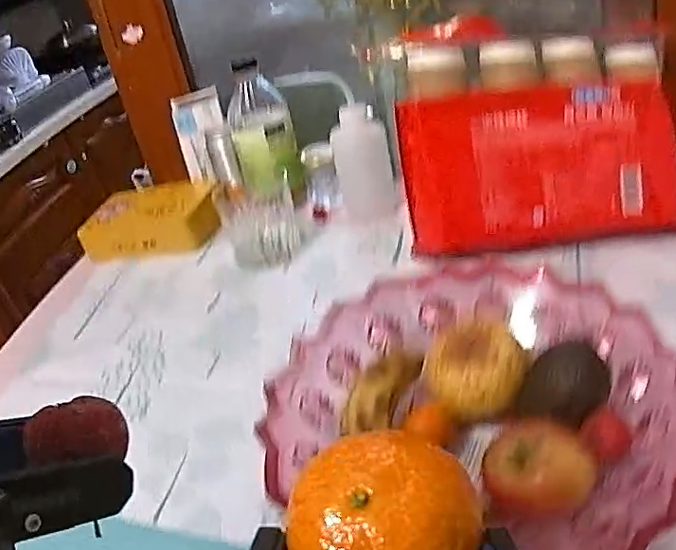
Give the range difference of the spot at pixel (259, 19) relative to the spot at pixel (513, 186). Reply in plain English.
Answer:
Around 0.190 metres deeper.
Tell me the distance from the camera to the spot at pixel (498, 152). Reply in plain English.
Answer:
That's 0.516 metres.
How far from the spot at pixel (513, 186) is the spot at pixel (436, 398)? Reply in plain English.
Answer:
Around 0.238 metres, point to point.
